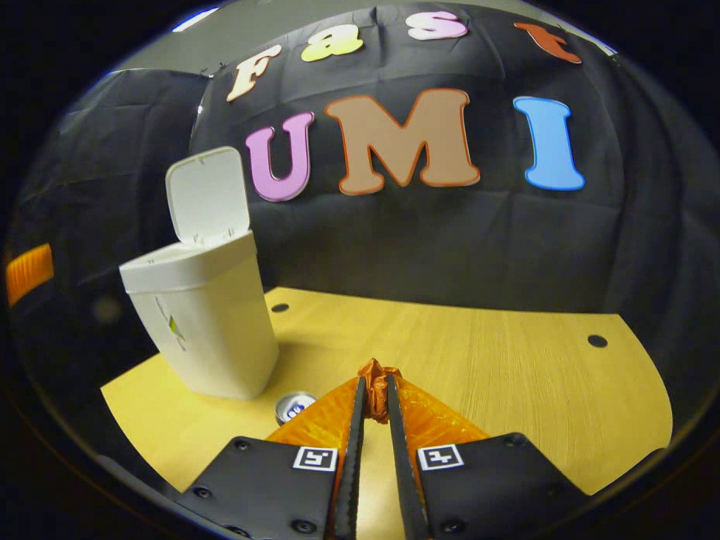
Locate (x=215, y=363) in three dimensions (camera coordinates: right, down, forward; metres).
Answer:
(-0.226, 0.156, 0.321)

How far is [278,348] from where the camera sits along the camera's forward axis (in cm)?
53.8

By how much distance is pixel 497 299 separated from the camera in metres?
0.605

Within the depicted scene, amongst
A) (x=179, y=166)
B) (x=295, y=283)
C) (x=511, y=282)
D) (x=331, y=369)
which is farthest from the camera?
(x=295, y=283)

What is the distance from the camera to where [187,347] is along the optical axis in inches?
11.99

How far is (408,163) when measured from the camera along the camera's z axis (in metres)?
0.574

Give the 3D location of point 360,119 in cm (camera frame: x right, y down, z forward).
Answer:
(-0.5, -45.7, 57.3)

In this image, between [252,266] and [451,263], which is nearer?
[252,266]

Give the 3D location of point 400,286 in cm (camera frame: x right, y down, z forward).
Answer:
(11.4, 5.0, 71.0)

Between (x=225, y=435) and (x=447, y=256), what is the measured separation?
0.652 metres

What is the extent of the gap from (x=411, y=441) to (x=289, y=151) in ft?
2.680

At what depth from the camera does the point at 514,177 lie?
0.481 meters

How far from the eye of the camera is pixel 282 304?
2.508ft

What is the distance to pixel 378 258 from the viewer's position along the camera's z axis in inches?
27.67

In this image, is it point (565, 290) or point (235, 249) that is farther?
point (565, 290)

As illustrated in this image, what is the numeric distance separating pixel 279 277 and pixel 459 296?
601mm

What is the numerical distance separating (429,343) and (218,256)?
44.5cm

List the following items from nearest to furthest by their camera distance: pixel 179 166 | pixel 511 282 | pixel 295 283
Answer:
pixel 179 166, pixel 511 282, pixel 295 283

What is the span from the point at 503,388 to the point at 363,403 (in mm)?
367

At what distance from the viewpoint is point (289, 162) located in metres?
0.697

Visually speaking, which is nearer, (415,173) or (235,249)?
(235,249)

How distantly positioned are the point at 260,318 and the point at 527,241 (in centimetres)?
61.3

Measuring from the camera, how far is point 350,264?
74.4 cm
